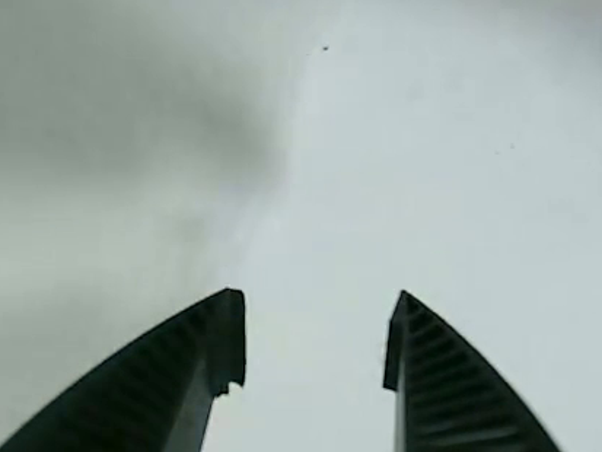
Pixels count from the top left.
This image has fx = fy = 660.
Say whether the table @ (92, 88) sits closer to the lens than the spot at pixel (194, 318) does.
no

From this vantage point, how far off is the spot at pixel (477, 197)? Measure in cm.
16.9 cm

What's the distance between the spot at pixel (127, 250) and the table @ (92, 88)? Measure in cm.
3.7 cm

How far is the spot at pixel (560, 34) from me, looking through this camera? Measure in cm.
16.1 cm

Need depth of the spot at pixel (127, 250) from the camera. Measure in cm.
15.1 cm

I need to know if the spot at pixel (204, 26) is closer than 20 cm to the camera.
yes

